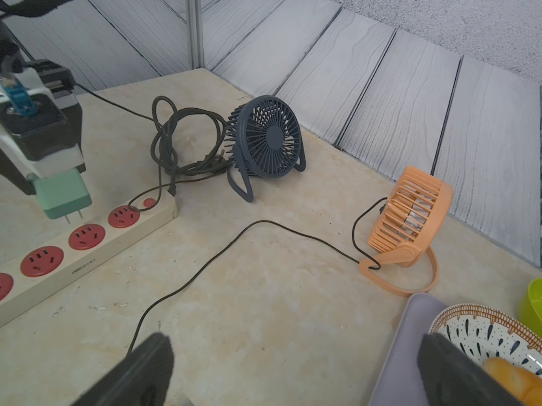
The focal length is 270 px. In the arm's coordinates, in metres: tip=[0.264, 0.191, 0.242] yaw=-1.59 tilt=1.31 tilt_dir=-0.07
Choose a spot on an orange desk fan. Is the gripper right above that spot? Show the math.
Orange desk fan: pixel (409, 211)
Where the gripper would land: below the image
Offset right in the image ~ 0.164 m
Offset up in the image ~ 0.196 m
Image right, in the arm's axes = (cos(yaw), sin(yaw)) = (cos(-1.59), sin(-1.59)) = (-0.019, -1.000)
Image up, in the arm's axes = (-sin(yaw), cos(yaw)) = (1.000, -0.019)
Move = offset right * image right + offset up * image up = 0.164 * (-0.019, -1.000) + 0.196 * (1.000, -0.019) = (0.193, -0.168) m
Goal = tip + move = (0.264, 0.191) + (0.193, -0.168) = (0.457, 0.023) m
Distance to move = sqrt(0.193**2 + (-0.168)**2) = 0.256 m
Lined up (within 0.02 m)? 0.256 >= 0.02, so no
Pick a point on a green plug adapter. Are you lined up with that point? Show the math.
Green plug adapter: pixel (64, 193)
Where the gripper would land: below the image
Offset right in the image ~ -0.231 m
Offset up in the image ~ 0.168 m
Image right, in the arm's axes = (cos(yaw), sin(yaw)) = (cos(-1.59), sin(-1.59)) = (-0.019, -1.000)
Image up, in the arm's axes = (-sin(yaw), cos(yaw)) = (1.000, -0.019)
Move = offset right * image right + offset up * image up = -0.231 * (-0.019, -1.000) + 0.168 * (1.000, -0.019) = (0.172, 0.228) m
Goal = tip + move = (0.264, 0.191) + (0.172, 0.228) = (0.436, 0.419) m
Distance to move = sqrt(0.172**2 + 0.228**2) = 0.286 m
Lined up (within 0.02 m)? 0.286 >= 0.02, so no
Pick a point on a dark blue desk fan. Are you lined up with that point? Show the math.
Dark blue desk fan: pixel (267, 138)
Where the gripper would land: below the image
Offset right in the image ~ -0.029 m
Offset up in the image ~ 0.327 m
Image right, in the arm's axes = (cos(yaw), sin(yaw)) = (cos(-1.59), sin(-1.59)) = (-0.019, -1.000)
Image up, in the arm's axes = (-sin(yaw), cos(yaw)) = (1.000, -0.019)
Move = offset right * image right + offset up * image up = -0.029 * (-0.019, -1.000) + 0.327 * (1.000, -0.019) = (0.328, 0.023) m
Goal = tip + move = (0.264, 0.191) + (0.328, 0.023) = (0.592, 0.214) m
Distance to move = sqrt(0.328**2 + 0.023**2) = 0.329 m
Lined up (within 0.02 m)? 0.329 >= 0.02, so no
